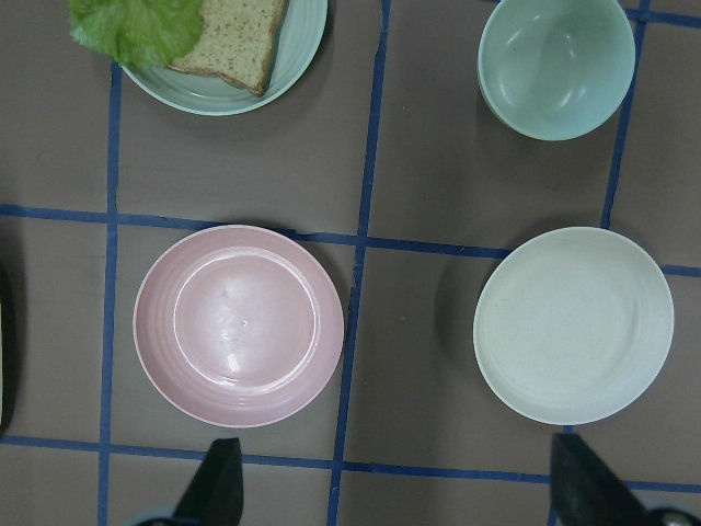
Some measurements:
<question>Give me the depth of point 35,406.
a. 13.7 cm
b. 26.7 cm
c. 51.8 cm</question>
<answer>c</answer>
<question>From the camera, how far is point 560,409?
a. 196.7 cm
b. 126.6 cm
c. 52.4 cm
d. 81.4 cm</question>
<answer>c</answer>
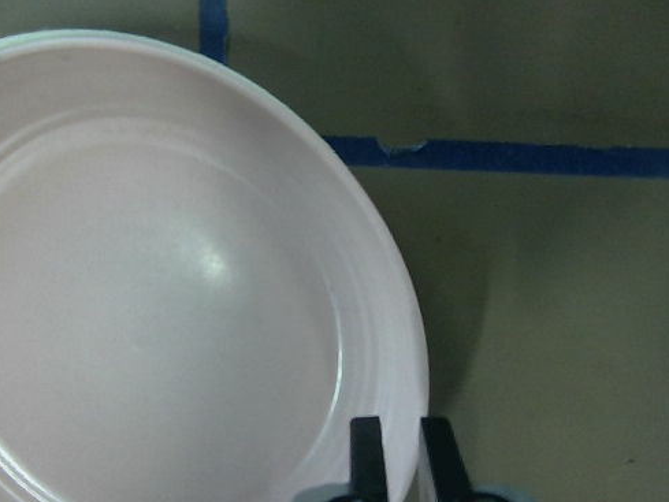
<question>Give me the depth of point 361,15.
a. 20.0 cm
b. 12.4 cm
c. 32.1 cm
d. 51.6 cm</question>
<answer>a</answer>
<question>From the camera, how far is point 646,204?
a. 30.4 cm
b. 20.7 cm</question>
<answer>b</answer>
